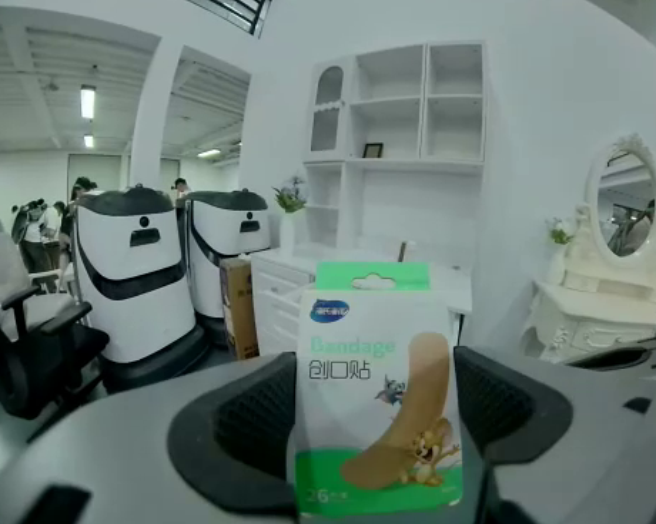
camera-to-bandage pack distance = 92 mm
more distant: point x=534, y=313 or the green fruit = Green fruit not visible
